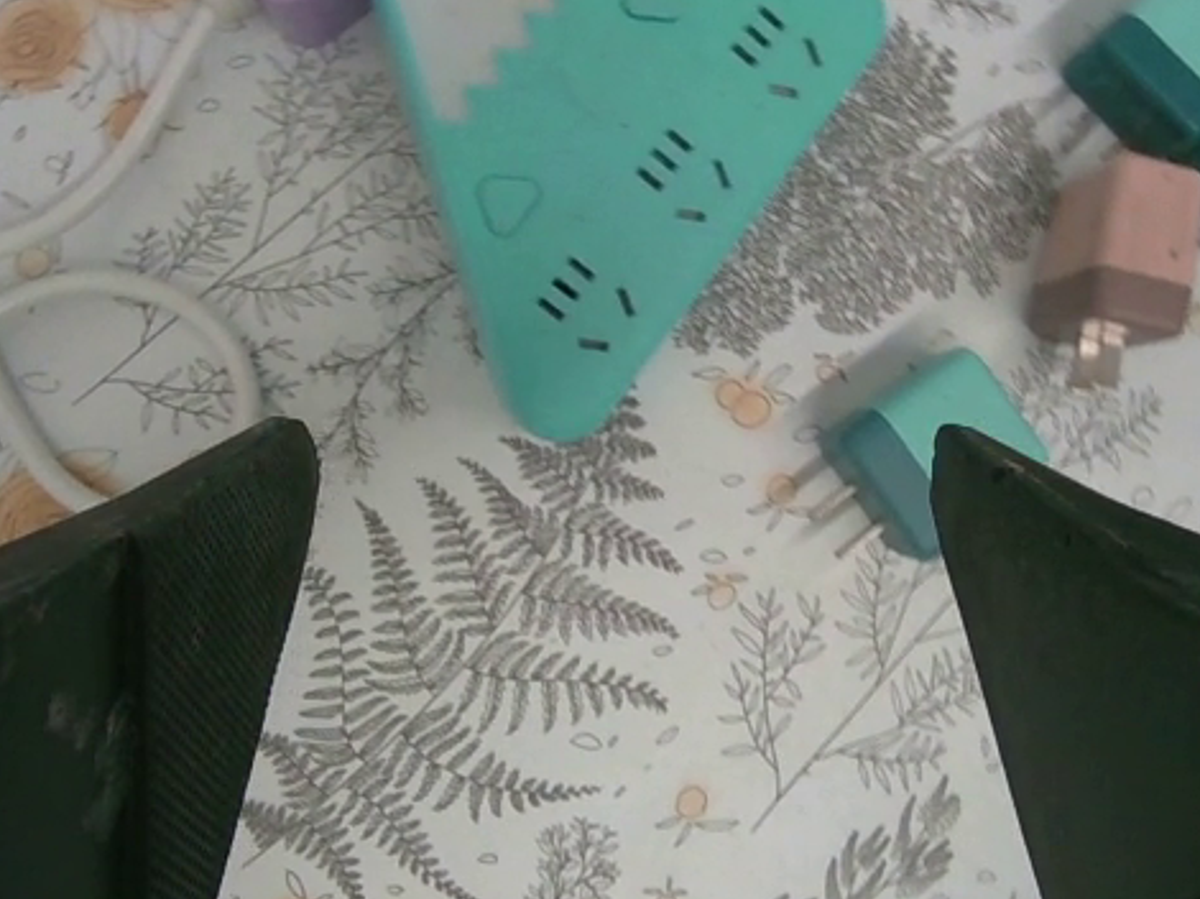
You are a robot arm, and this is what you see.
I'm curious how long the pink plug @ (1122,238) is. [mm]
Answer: roughly 62 mm
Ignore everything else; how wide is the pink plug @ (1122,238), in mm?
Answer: roughly 40 mm
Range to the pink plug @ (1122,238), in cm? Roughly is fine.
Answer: roughly 26 cm
